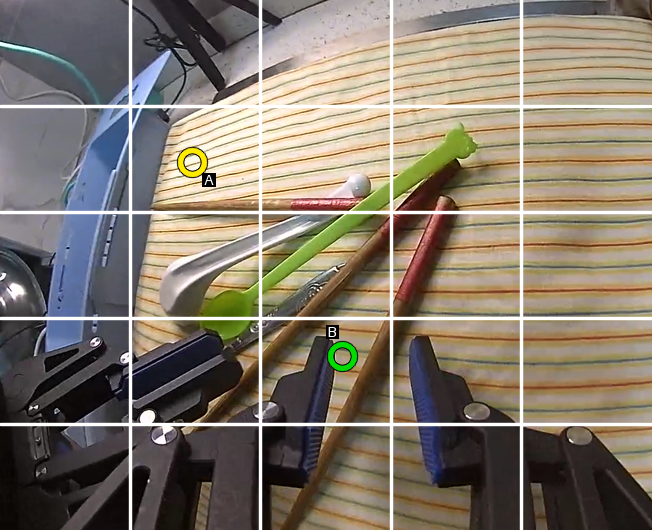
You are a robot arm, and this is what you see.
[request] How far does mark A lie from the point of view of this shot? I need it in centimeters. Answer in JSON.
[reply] {"result_cm": 25.3}
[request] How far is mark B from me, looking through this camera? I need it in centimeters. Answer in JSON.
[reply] {"result_cm": 14.7}
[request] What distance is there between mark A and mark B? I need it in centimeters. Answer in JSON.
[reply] {"result_cm": 19.9}
